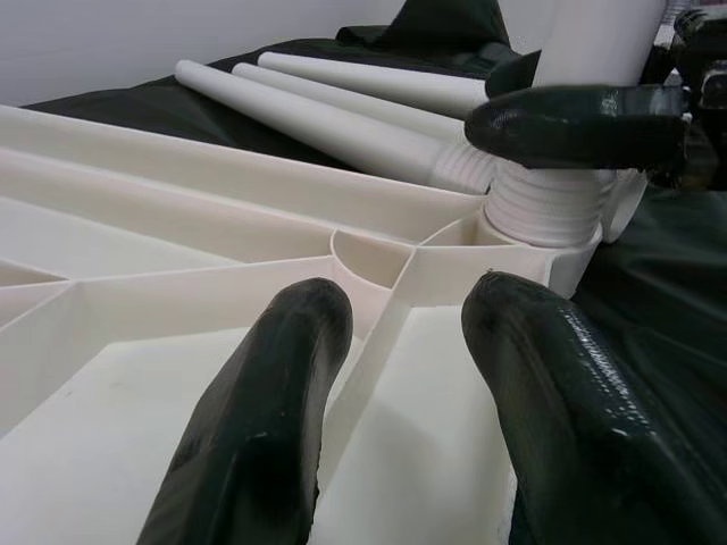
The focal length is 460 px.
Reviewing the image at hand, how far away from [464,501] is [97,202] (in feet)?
0.793

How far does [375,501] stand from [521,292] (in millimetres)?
72

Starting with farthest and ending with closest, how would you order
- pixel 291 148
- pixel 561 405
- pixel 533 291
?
pixel 291 148 > pixel 533 291 > pixel 561 405

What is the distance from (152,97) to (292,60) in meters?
0.141

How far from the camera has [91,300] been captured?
0.164 meters

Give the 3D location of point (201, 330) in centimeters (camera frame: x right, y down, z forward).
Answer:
(-6.3, 2.2, 17.4)

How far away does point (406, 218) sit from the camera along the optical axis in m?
0.225

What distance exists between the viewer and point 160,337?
171 millimetres

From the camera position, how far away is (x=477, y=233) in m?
0.208

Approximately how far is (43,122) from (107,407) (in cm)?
23.7

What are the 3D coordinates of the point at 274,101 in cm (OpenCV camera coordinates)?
(-7.0, -13.2, 35.1)

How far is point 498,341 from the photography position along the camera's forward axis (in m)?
0.082

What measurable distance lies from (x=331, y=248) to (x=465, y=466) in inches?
4.13

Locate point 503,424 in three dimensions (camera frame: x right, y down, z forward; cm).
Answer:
(2.5, 2.7, 8.2)

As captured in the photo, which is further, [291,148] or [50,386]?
[291,148]

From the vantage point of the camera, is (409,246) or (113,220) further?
(113,220)

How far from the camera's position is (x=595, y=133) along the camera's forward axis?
0.153m

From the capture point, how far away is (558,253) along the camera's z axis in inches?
7.31

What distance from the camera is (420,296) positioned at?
17.9cm

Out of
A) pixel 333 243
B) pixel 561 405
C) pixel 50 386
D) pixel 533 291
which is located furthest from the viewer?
pixel 333 243

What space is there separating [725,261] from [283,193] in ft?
0.729

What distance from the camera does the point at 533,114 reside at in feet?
0.522

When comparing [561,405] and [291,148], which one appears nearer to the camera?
[561,405]
